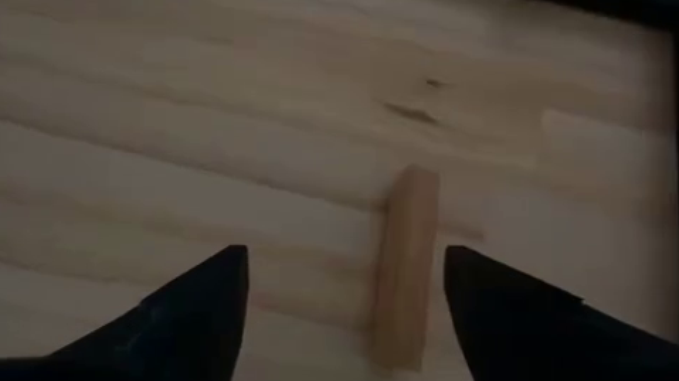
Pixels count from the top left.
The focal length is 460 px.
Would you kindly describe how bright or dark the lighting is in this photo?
Dim and dark
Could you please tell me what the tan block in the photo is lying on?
A wooden surface
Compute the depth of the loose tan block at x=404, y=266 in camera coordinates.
18.6cm
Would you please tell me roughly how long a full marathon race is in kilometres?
About 42 kilometres
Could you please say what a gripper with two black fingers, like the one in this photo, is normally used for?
It is normally used for grasping and holding objects.
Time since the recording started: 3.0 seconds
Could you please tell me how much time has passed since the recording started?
3.0 seconds
